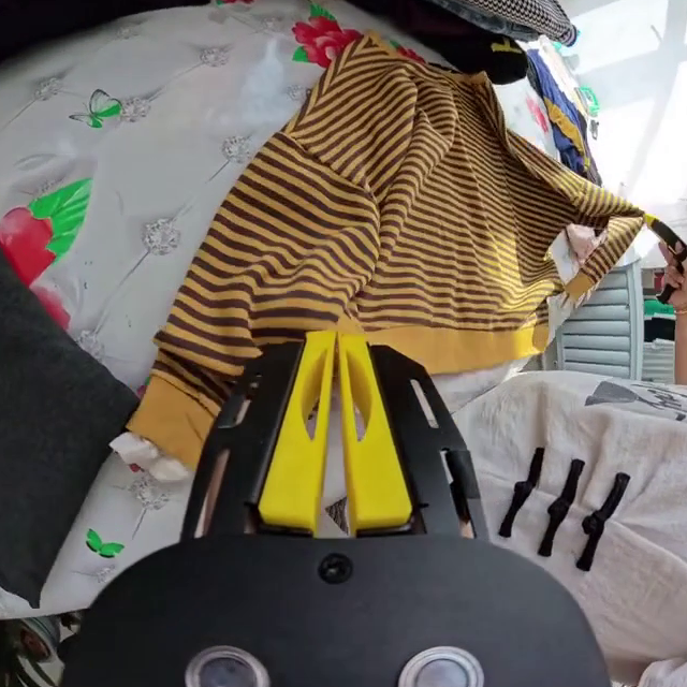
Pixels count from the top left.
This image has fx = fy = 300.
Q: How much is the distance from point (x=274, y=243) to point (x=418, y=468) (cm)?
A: about 25.9 centimeters
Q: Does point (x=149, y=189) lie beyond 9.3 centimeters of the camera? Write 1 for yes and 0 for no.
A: 1
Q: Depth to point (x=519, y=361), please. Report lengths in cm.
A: about 51.3 centimeters
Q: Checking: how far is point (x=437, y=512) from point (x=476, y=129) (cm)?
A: about 61.9 centimeters
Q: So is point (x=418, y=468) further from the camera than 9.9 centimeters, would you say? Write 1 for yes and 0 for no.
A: 0
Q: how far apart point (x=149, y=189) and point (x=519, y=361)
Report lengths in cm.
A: about 61.6 centimeters
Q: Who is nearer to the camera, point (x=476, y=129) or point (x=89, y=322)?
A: point (x=89, y=322)
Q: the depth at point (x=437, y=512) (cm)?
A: about 6.2 centimeters
